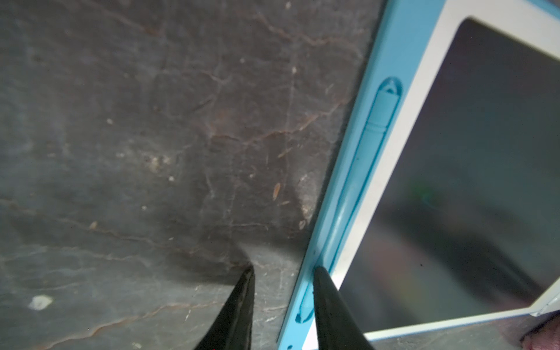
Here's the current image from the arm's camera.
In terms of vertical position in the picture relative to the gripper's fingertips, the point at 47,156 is further up.
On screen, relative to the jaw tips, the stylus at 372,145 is higher.
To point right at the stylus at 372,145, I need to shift 3.5 cm to the right and 6.2 cm up.
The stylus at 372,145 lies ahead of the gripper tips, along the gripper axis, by 0.9 cm.
